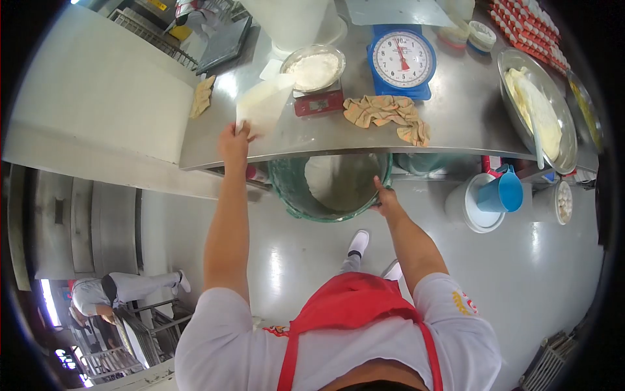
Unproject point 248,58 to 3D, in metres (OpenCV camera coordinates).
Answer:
(-0.254, -0.615, 0.685)

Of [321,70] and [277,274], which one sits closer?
[321,70]

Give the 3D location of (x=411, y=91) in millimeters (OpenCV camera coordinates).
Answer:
(294, -304, 446)

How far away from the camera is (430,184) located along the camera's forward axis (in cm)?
109.9

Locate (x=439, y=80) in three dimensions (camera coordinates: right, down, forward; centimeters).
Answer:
(40.5, -36.2, 42.7)

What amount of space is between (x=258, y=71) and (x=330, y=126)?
1.337ft

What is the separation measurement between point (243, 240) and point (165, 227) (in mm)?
2182

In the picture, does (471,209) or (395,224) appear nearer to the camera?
(395,224)

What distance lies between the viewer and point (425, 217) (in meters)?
1.22

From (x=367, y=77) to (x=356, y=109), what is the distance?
6.16 inches

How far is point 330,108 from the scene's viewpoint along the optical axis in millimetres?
534

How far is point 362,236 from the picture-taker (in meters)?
1.21

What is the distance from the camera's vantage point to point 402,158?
1.03 meters

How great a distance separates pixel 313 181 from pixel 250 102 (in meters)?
0.68

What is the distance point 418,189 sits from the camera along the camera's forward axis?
1.15m

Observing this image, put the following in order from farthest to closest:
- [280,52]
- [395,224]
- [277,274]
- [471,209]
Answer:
[277,274] > [471,209] > [280,52] > [395,224]

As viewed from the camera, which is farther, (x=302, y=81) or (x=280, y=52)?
(x=280, y=52)

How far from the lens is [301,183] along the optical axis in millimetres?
971

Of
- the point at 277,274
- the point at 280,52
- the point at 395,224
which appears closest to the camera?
the point at 395,224

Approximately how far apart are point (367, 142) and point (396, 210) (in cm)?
20.0

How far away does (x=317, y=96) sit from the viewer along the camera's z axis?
53.8 cm

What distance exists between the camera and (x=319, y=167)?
3.454 ft

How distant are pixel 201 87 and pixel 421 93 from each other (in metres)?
0.91
